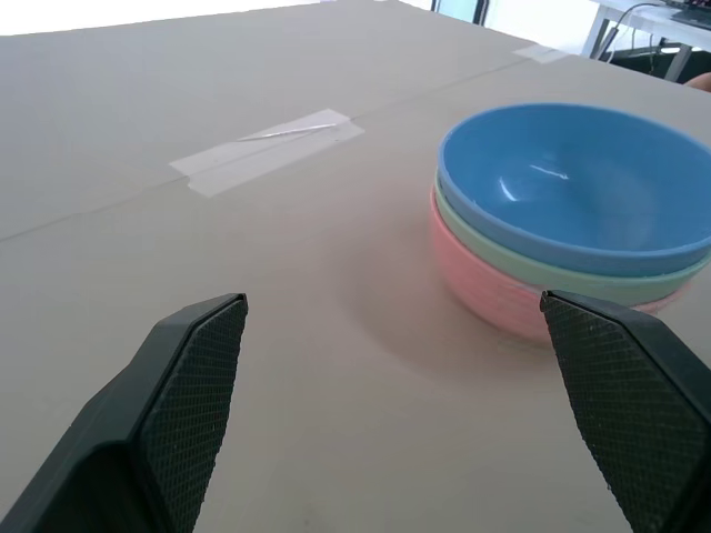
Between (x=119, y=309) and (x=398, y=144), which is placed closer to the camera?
(x=119, y=309)

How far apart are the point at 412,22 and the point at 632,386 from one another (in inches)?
30.22

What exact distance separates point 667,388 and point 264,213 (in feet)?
0.854

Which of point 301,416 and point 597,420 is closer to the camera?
point 597,420

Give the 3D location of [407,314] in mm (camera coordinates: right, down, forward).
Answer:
(27, 25, 234)

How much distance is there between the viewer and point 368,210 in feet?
0.994

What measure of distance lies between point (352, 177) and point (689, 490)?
0.297m

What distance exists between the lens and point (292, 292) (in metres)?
0.243

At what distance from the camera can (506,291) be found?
0.201 metres

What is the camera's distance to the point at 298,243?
10.80 inches

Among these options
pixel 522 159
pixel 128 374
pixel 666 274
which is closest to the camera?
pixel 128 374

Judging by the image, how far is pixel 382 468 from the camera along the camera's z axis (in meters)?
0.175

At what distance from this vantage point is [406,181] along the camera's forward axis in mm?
335

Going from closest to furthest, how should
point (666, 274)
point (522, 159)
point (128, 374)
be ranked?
point (128, 374) < point (666, 274) < point (522, 159)

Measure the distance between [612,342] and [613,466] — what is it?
0.070 ft

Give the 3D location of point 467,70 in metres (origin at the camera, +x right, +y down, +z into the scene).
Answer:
(0.142, -0.252, 0.553)

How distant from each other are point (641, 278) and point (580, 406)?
0.121 meters

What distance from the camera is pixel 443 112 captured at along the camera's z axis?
17.46 inches

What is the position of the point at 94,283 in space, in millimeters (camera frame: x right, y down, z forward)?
(-141, 8, 236)

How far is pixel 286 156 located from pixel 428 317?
0.191 meters

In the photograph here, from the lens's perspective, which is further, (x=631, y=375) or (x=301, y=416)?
(x=301, y=416)

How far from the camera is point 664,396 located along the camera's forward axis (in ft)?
0.207

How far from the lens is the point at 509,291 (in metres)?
0.200
